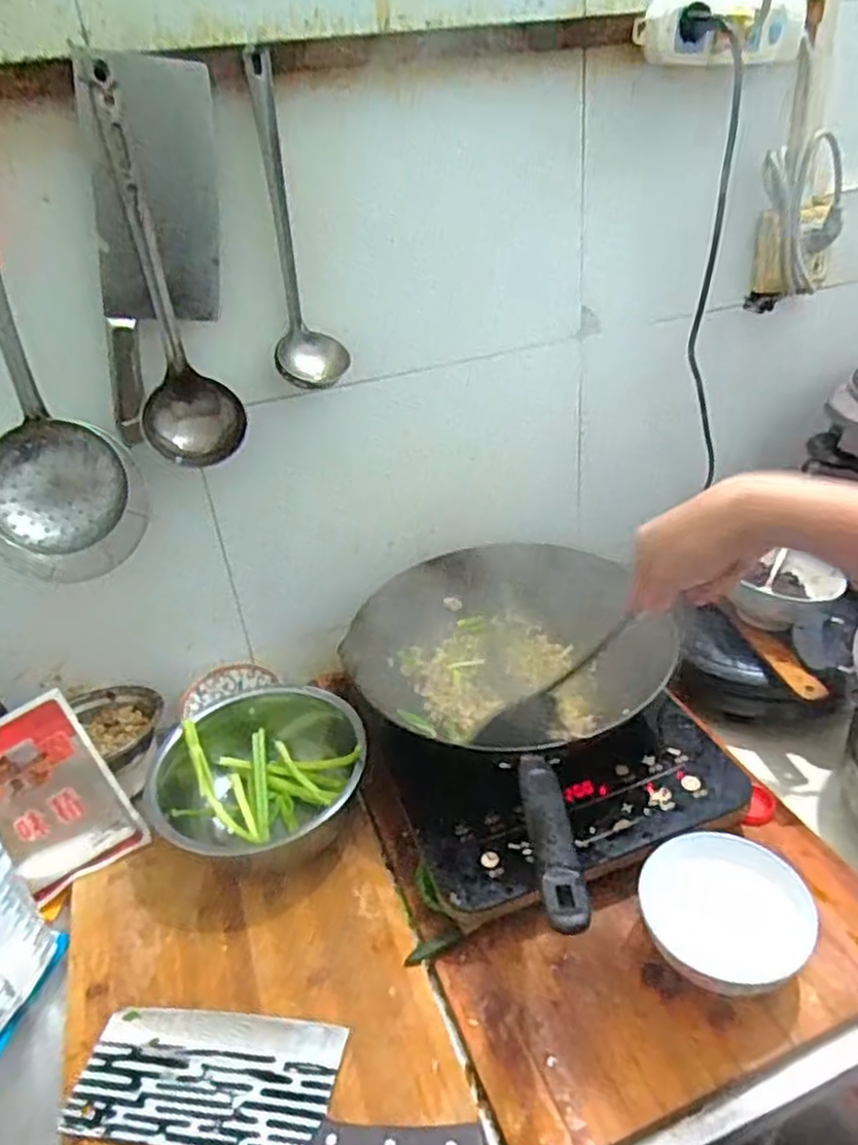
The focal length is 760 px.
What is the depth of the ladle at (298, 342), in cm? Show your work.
Opposite edges: (244, 49), (333, 386)
Real size ≈ 31.0 cm
Apparent size = sqrt((333 - 244)^2 + (386 - 49)^2) = 349 px
Depth = focal length * real size / apparent size = 760 * 31.0 / 349 = 67.5 cm
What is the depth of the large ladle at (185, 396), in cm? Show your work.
Opposite edges: (73, 59), (228, 459)
Real size ≈ 36.7 cm
Apparent size = sqrt((228 - 73)^2 + (459 - 59)^2) = 429 px
Depth = focal length * real size / apparent size = 760 * 36.7 / 429 = 65.0 cm
